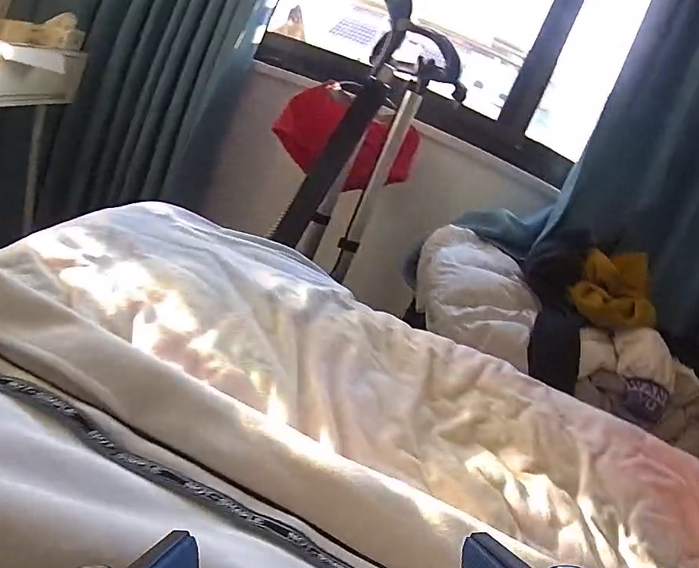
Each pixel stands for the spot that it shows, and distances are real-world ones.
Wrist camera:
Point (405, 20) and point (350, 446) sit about 3.7ft from each other.
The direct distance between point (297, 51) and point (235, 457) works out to 5.1ft.
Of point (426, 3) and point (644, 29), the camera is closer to point (644, 29).
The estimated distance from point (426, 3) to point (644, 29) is 2.2ft.
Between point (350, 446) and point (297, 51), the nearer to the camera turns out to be point (350, 446).
